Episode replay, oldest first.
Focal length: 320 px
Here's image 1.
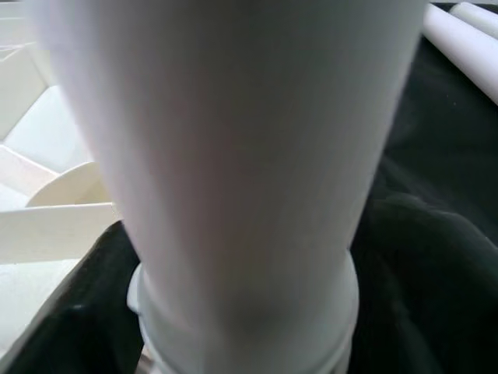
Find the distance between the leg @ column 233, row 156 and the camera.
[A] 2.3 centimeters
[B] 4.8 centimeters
B

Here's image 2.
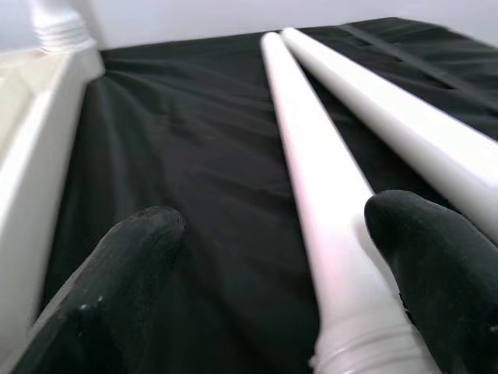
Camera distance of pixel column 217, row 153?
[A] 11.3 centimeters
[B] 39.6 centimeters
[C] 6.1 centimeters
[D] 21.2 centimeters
D

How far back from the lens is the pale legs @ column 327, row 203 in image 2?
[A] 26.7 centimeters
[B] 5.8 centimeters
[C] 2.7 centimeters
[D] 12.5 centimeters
D

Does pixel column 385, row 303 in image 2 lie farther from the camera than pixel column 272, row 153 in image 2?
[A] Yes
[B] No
B

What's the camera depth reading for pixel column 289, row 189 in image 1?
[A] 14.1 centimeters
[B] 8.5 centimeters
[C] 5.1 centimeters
C

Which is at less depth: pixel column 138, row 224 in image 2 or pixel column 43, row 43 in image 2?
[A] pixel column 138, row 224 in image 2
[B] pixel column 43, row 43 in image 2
A

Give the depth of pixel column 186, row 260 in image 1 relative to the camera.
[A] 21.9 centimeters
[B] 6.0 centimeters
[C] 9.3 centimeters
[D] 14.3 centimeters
B

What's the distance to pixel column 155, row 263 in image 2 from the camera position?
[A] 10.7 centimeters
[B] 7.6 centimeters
B

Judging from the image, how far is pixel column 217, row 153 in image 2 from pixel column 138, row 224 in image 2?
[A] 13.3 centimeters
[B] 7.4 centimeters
A

